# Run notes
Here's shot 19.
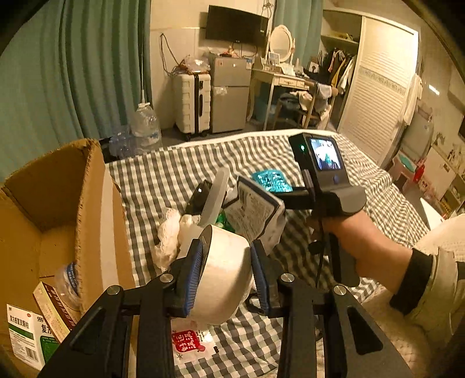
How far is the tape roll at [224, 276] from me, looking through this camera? Roughly 3.9 in
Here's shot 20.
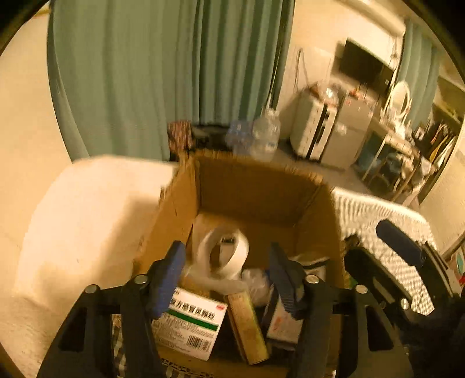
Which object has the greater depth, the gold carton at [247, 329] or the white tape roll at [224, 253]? The white tape roll
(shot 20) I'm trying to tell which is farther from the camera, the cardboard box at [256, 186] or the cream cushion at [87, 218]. The cream cushion
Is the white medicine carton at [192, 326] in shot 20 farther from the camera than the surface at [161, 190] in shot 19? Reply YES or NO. NO
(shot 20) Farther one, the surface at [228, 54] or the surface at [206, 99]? The surface at [206, 99]
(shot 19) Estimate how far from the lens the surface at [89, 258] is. Roughly 3.7 in
